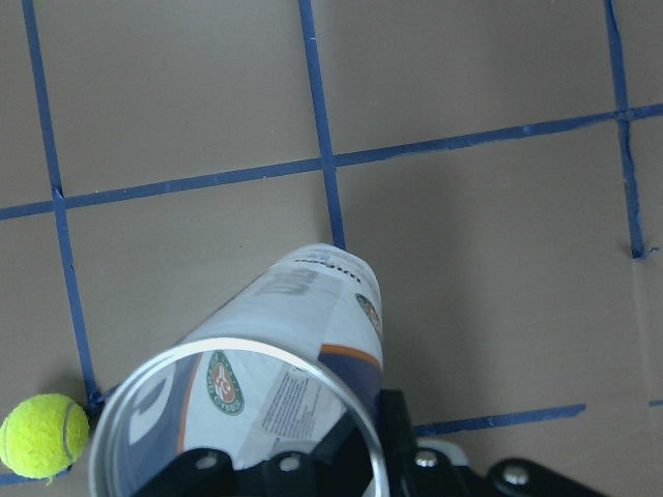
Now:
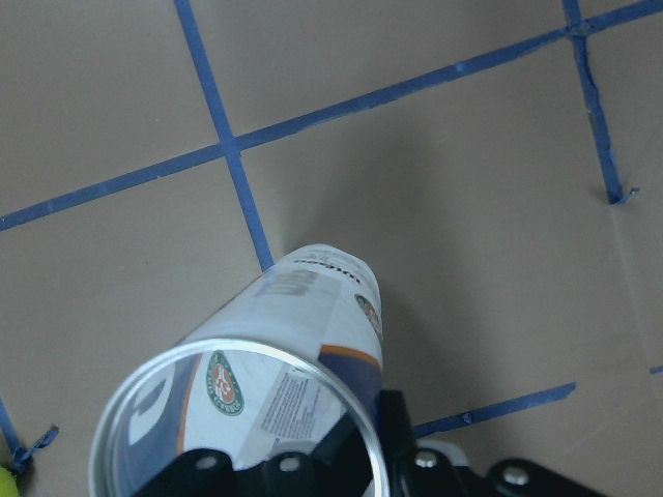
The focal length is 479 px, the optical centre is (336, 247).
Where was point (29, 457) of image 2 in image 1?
[102, 400]
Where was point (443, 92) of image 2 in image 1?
[510, 146]
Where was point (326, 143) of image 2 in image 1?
[408, 172]
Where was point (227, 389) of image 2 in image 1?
moved
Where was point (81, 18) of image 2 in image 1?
[225, 39]
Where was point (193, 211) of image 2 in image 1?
[287, 210]
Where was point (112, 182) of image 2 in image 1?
[224, 175]
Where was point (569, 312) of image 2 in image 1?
[587, 342]
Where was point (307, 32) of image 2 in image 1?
[407, 81]
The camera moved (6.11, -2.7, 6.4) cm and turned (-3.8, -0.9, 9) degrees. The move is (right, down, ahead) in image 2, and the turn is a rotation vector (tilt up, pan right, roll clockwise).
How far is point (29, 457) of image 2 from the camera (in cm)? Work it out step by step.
Same point in image 1: (102, 400)
Lens distortion: small
Corrected for the turn = (102, 400) rotated by (3.8, 0.9, -9) degrees = (140, 398)
Parallax in x = 140 - 29 = 111 px
Pixels from centre = 140 - 336 = -196 px
Depth = (focal length * move right - pixels from centre * move ahead) / parallax = (479 * 6.11 - (-196) * 6.4) / 111 = (2926.69 - (-1254.4)) / 111 = 4181.09 / 111 = 37.7 cm
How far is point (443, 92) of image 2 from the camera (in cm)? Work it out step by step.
Same point in image 1: (510, 146)
Lens distortion: small
Corrected for the turn = (510, 146) rotated by (3.8, 0.9, -9) degrees = (501, 84)
Parallax in x = 501 - 443 = 58 px
Pixels from centre = 501 - 336 = 165 px
Depth = (focal length * move right - pixels from centre * move ahead) / parallax = (479 * 6.11 - 165 * 6.4) / 58 = (2926.69 - 1056) / 58 = 1870.69 / 58 = 32.3 cm
